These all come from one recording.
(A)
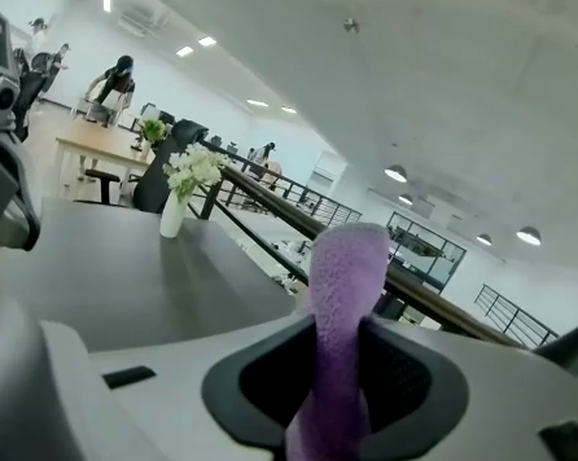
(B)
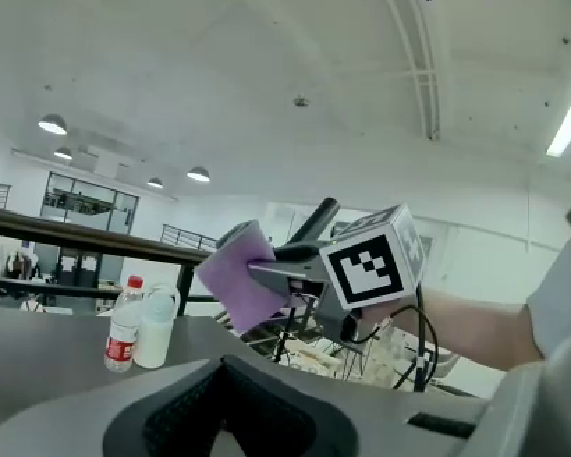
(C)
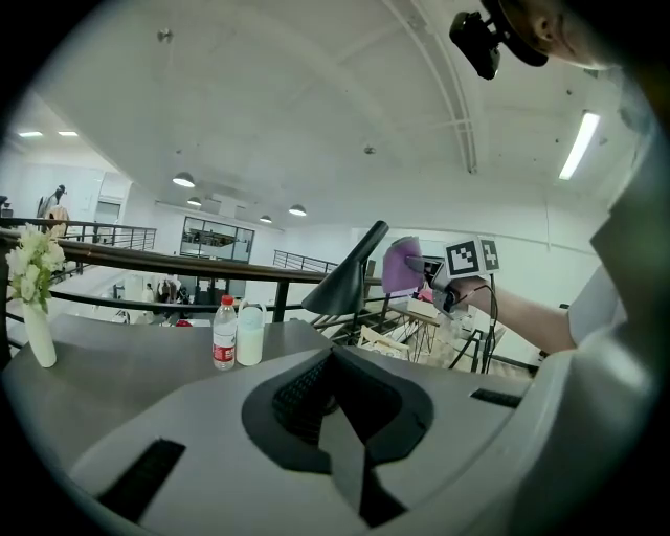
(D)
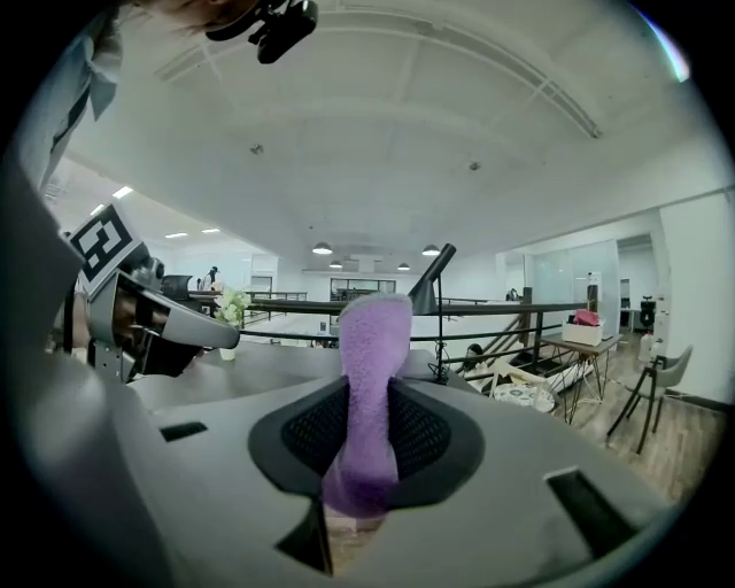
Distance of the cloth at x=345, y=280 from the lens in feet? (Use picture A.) About 0.3 feet
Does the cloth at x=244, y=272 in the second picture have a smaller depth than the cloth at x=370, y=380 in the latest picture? No
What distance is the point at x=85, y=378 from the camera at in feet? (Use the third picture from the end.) About 0.7 feet
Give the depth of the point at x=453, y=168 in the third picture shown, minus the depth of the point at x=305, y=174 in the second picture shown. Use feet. -4.9 feet
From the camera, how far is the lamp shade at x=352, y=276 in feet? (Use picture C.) About 1.2 feet
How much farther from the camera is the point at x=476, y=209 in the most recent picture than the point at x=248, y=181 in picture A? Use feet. 8.8 feet
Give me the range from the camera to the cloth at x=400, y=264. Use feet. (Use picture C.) About 1.2 feet
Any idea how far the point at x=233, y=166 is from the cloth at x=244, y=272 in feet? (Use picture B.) About 17.2 feet
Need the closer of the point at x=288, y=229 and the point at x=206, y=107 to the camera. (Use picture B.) The point at x=206, y=107
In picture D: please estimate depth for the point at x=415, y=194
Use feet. About 11.9 feet
